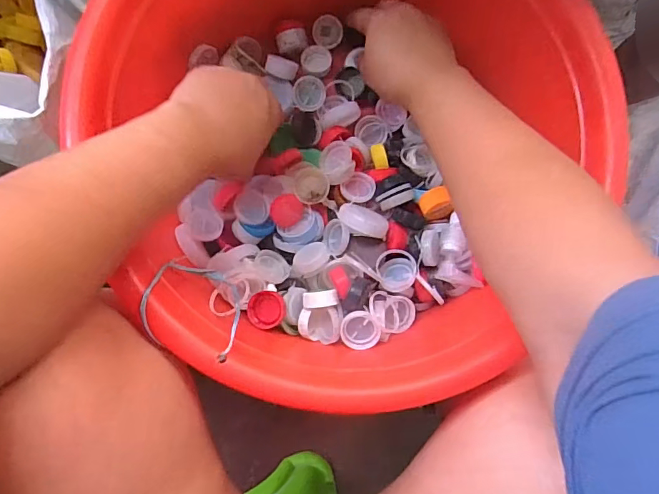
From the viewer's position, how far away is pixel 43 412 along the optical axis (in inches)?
8.97

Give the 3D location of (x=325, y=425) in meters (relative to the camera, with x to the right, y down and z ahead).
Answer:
(-0.006, 0.264, 0.688)

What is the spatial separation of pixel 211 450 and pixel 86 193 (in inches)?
7.60

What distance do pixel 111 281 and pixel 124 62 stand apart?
16.5 centimetres

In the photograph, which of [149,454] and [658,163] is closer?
[149,454]

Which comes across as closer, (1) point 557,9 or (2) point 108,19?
(2) point 108,19

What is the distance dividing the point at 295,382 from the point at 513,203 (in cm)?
18.8

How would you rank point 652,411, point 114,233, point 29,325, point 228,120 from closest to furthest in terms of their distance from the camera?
1. point 652,411
2. point 29,325
3. point 114,233
4. point 228,120

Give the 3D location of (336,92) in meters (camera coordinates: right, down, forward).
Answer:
(0.007, -0.156, 0.468)

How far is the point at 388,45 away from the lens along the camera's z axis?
38.1 cm

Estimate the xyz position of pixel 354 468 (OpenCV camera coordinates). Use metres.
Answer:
(0.036, 0.319, 0.668)

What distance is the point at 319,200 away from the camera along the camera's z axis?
1.368 feet

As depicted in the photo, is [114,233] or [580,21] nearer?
[114,233]

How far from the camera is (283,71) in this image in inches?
18.21

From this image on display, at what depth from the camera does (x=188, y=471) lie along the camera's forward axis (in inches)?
11.48

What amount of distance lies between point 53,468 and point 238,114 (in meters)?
0.231

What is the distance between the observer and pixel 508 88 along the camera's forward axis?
0.430 meters

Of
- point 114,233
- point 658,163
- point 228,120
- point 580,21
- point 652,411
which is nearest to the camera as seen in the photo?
point 652,411

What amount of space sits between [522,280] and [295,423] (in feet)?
1.709

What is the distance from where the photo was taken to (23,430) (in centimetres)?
22.1

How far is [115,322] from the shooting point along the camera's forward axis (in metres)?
0.293

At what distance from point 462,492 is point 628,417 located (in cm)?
16.2

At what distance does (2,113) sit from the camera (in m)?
0.358
